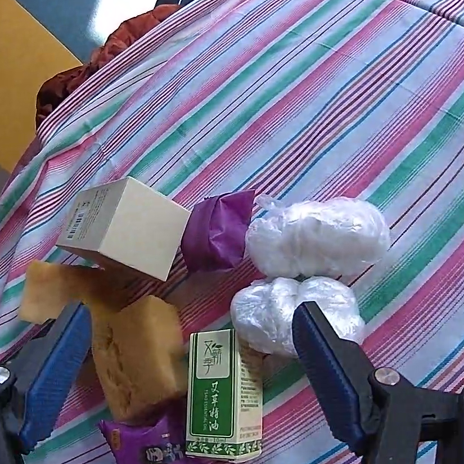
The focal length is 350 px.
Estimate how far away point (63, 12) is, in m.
0.722
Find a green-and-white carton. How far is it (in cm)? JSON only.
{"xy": [224, 393], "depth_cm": 15.5}
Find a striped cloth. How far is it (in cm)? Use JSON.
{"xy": [424, 55], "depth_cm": 20.5}
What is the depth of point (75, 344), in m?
0.098
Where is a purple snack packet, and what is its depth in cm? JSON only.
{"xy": [157, 455], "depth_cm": 15.8}
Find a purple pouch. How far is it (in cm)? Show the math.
Pixel: (219, 233)
Endpoints: (207, 272), (223, 194)
Apparent span = sqrt((223 - 207)^2 + (272 - 194)^2) = 80 px
Real span: about 4.8 cm
Depth = focal length * real span / apparent span = 350 * 4.8 / 80 = 21.0 cm
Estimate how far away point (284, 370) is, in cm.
17.2
